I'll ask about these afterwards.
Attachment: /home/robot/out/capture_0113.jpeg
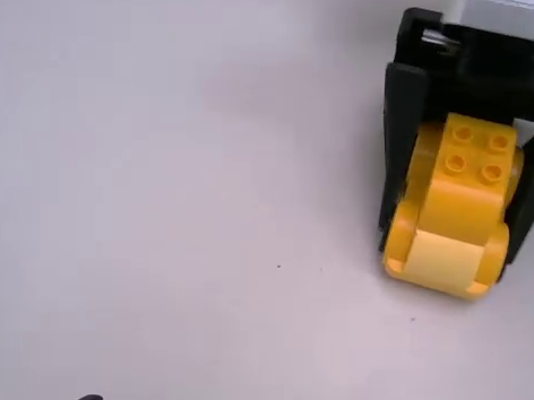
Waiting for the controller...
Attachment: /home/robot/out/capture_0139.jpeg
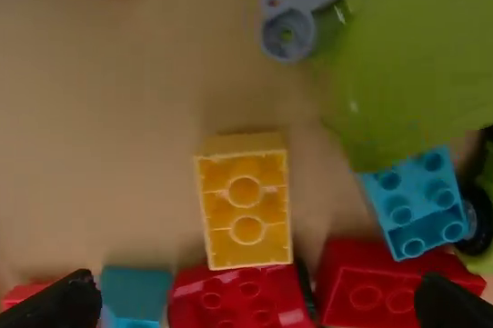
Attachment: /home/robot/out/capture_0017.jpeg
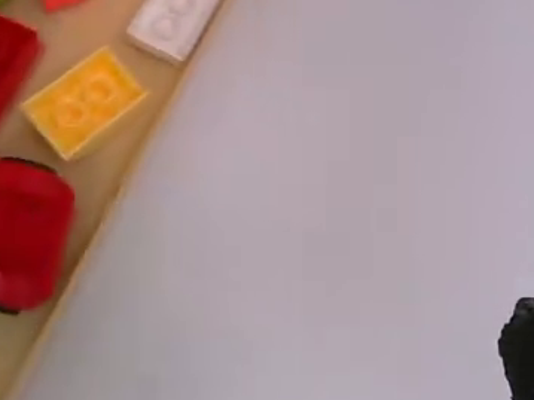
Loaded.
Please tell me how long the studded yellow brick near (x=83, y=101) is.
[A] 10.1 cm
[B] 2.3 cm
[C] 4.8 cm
[C] 4.8 cm
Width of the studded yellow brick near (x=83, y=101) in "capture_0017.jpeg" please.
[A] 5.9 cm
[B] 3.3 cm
[B] 3.3 cm
